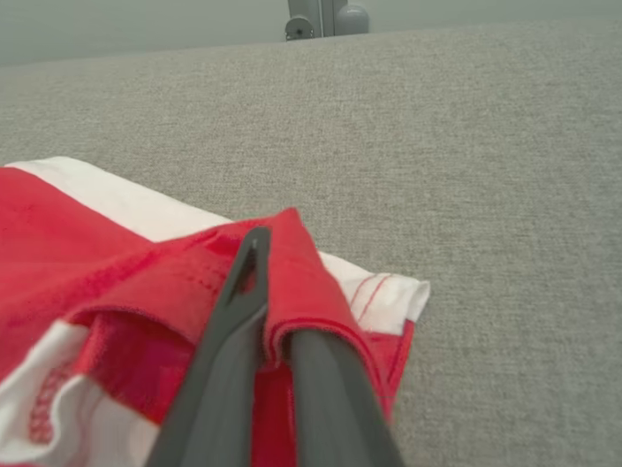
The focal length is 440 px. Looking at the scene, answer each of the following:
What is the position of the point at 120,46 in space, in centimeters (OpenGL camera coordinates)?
(-26.7, 26.4, -57.1)

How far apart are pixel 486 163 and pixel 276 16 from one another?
43.9 cm

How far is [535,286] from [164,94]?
0.21 meters

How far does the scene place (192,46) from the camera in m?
0.56

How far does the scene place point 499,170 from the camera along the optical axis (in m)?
0.18

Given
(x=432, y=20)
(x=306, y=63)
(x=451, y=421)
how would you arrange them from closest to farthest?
(x=451, y=421) → (x=306, y=63) → (x=432, y=20)

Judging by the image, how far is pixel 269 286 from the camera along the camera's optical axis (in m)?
0.09

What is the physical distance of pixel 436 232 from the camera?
16.4 cm

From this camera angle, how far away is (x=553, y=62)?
0.748 ft

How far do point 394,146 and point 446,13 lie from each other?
0.42 meters

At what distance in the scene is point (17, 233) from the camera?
0.532ft

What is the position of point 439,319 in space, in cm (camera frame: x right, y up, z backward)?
(4.0, -2.7, -14.4)

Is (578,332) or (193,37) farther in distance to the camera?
(193,37)

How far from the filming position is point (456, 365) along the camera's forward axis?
0.14 m

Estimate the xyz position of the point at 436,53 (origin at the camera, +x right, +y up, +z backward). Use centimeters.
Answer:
(7.0, 10.1, -24.6)

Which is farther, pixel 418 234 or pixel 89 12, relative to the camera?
pixel 89 12

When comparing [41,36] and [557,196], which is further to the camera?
[41,36]

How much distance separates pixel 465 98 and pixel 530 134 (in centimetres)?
3.5

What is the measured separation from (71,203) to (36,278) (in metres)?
0.05

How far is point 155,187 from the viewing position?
7.39 inches

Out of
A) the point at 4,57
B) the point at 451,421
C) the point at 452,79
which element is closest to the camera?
the point at 451,421

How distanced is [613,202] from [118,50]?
61.5 cm

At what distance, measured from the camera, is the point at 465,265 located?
155 mm
